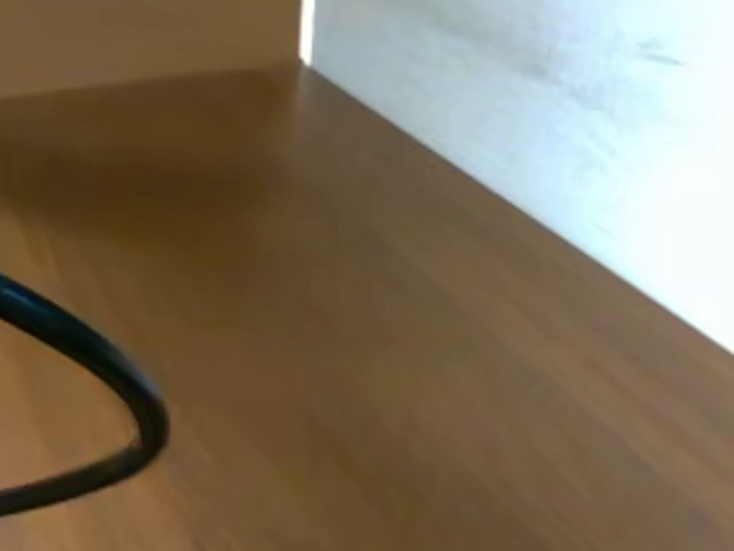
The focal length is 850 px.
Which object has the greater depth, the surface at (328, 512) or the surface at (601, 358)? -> the surface at (601, 358)
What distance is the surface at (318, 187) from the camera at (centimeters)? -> 80.6 cm
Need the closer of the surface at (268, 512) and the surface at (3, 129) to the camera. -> the surface at (268, 512)
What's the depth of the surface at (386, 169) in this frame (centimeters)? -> 85.6 cm
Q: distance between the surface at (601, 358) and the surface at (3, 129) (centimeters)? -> 61.4 cm
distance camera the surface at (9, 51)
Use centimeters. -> 88.8 cm
